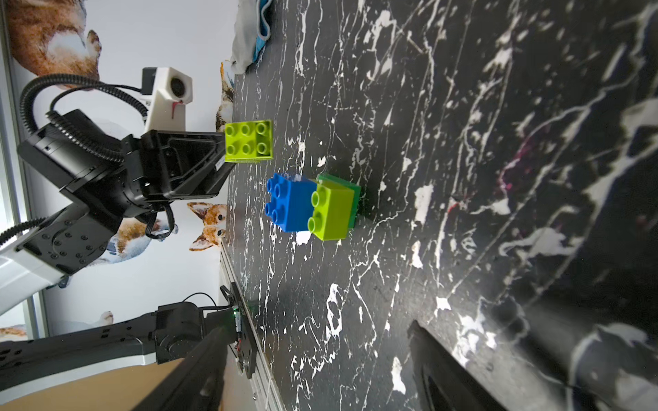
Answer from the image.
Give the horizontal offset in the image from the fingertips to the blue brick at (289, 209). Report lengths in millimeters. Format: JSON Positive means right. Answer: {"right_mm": -20}
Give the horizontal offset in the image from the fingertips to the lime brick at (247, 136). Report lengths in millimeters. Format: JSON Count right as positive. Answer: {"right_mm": -66}
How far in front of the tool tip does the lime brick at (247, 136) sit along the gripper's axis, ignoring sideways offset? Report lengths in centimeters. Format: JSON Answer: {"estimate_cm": 14.9}
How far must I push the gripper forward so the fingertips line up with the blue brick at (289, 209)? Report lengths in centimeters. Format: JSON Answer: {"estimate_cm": 6.6}
